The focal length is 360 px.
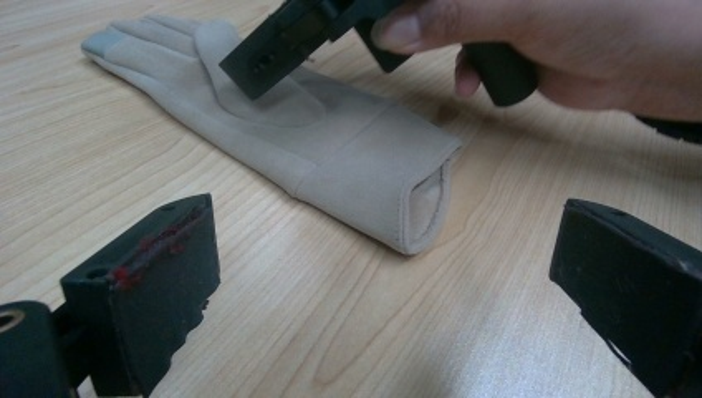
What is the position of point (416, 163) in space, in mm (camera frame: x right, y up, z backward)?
(30, 17, -168)

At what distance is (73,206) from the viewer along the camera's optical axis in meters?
0.151

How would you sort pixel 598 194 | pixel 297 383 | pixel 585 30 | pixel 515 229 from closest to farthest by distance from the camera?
pixel 297 383 → pixel 585 30 → pixel 515 229 → pixel 598 194

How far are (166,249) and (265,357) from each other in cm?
6.4

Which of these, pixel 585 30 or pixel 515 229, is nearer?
pixel 585 30

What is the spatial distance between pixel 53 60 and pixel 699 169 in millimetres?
396

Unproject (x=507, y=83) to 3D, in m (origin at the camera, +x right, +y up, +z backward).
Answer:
(0.078, 0.058, -0.179)

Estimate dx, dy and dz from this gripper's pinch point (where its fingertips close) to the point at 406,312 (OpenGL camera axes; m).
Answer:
(0.011, -0.034, -0.019)

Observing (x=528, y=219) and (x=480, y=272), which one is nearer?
(x=480, y=272)

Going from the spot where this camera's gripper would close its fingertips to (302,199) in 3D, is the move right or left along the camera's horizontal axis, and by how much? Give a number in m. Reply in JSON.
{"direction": "left", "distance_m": 0.032}

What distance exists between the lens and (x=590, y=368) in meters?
0.125

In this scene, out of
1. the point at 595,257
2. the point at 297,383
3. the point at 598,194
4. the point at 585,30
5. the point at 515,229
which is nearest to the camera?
the point at 595,257

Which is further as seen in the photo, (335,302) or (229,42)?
(229,42)

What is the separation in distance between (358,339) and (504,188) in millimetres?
109

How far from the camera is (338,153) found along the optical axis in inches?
6.79

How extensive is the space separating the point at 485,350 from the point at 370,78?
7.14 inches

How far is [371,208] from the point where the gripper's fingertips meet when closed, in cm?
3.7

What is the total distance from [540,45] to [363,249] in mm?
109

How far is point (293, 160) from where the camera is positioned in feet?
0.557

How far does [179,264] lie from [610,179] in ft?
0.703

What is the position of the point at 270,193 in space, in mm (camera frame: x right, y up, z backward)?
(-37, 3, -166)

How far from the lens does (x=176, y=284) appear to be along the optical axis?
0.244 ft

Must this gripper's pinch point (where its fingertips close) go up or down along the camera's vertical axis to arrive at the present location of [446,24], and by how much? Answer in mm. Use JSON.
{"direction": "up", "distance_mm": 75}

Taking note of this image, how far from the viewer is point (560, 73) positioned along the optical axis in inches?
6.39

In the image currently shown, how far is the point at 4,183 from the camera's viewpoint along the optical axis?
0.156 metres

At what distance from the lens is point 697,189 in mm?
194

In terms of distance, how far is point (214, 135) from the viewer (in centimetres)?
18.4
